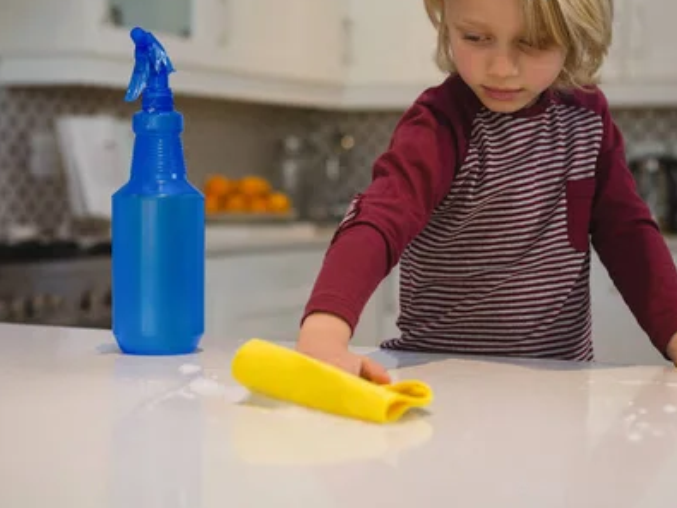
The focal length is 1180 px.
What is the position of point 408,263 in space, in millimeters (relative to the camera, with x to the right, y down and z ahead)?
(78, 10, 1308)

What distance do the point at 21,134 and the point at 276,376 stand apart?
2.50 meters

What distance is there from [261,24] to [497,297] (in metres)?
2.38

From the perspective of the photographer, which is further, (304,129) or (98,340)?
(304,129)

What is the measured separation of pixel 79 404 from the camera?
76cm

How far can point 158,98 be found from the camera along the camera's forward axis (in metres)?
0.96

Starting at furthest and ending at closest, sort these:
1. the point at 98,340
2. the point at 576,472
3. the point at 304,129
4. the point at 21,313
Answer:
1. the point at 304,129
2. the point at 21,313
3. the point at 98,340
4. the point at 576,472

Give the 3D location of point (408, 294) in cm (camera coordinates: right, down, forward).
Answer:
(8, 4, 132)

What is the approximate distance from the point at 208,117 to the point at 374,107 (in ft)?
1.80

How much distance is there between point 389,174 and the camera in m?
1.09

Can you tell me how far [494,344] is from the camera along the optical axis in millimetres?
1289

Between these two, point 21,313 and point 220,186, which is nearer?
point 21,313

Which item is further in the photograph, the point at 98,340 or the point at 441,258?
the point at 441,258

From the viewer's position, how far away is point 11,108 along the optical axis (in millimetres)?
3061

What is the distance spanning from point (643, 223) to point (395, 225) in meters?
0.33

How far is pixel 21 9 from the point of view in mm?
2945

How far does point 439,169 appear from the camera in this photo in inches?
45.0

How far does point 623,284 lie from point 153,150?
1.71 ft

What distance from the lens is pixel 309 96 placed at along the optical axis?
3.75m

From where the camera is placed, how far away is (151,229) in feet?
3.08

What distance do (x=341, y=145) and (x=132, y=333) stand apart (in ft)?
10.6

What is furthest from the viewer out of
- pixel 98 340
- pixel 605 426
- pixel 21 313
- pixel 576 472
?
pixel 21 313

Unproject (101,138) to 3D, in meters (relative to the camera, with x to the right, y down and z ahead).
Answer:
(-0.61, -0.30, 3.07)
